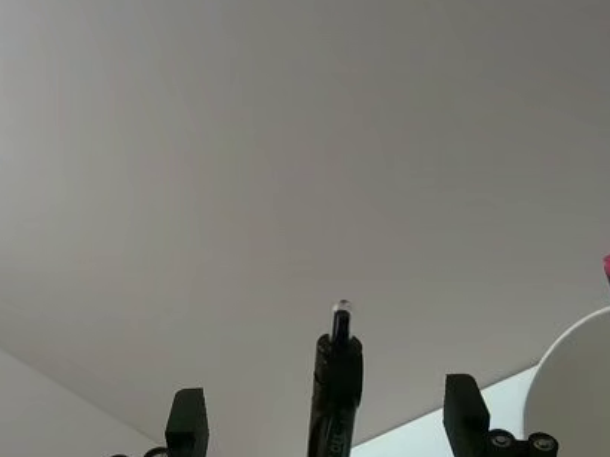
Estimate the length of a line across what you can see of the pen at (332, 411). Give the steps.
Actual span ≈ 1.2 cm
Edge pixels: (310, 410), (354, 413)
Apparent span = √((354 - 310)² + (413 - 410)²) = 44 px
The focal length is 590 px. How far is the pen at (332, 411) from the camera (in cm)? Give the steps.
Depth = focal length × actual span / apparent span = 590 × 1.2 / 44 = 16.1 cm
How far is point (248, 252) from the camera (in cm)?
51.6
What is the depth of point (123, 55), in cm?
40.5
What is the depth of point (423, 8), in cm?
31.7
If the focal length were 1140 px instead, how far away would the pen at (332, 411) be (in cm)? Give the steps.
Depth = focal length × actual span / apparent span = 1140 × 1.2 / 44 = 31.1 cm
